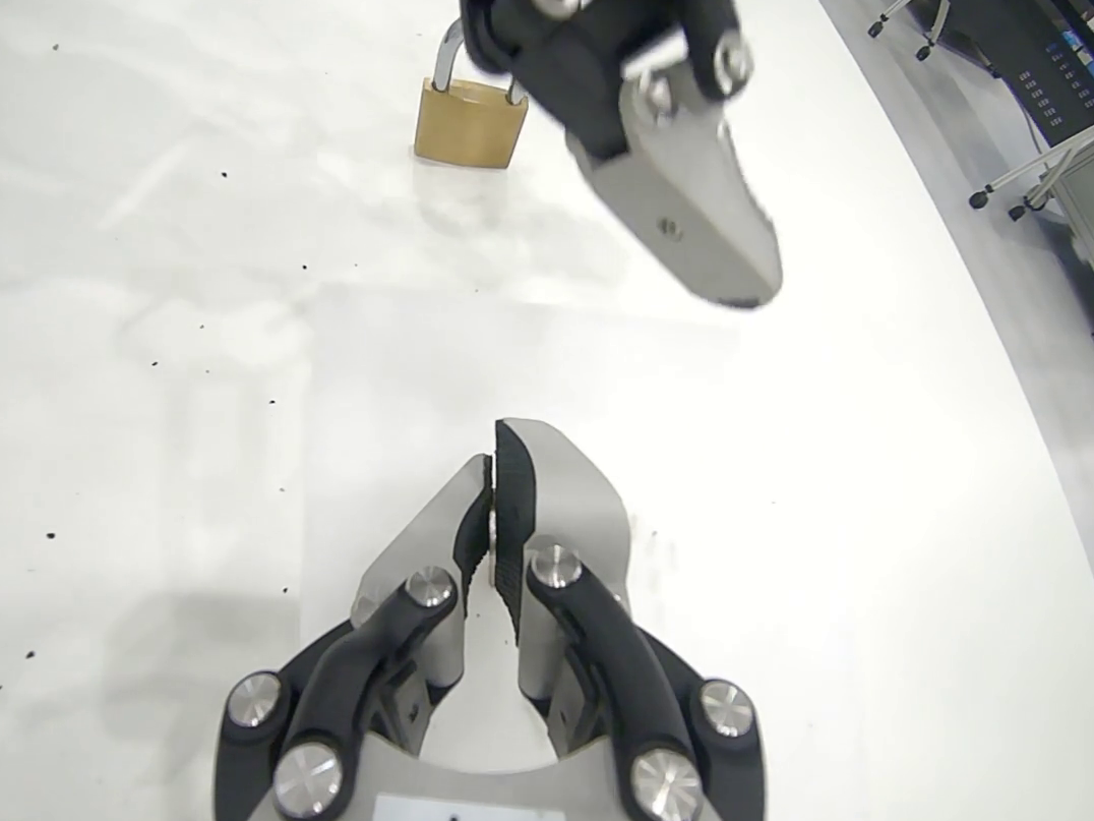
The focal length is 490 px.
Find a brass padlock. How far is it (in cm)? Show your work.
Location: (468, 126)
Opposite edges: (423, 86), (526, 111)
Size in pixels = √((526 - 423)² + (111 - 86)²) = 106 px
Real size ≈ 4.4 cm
Distance from the camera = focal length · real size / size in pixels = 490 · 4.4 / 106 = 20.3 cm
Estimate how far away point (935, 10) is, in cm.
216.0
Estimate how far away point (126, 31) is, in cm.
20.1
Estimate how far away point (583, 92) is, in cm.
8.9
